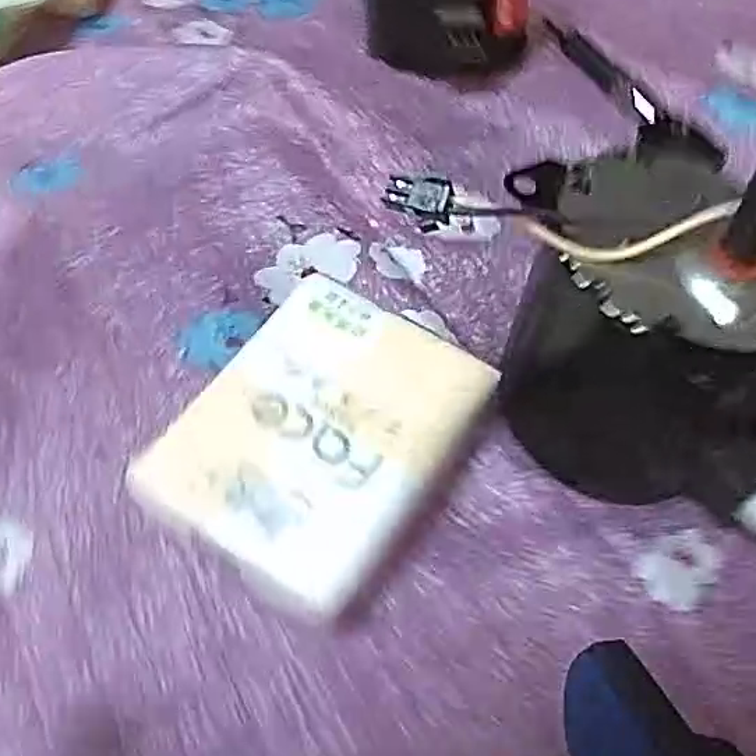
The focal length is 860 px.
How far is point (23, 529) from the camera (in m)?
0.174
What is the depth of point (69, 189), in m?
0.240
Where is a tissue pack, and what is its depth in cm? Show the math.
Pixel: (317, 438)
Edges: (225, 365), (422, 518)
Size in the image = √((422 - 225)² + (518 - 365)²) = 249 px
Real size ≈ 5.0 cm
Depth = focal length · real size / size in the image = 860 · 5.0 / 249 = 17.3 cm
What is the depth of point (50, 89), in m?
0.270
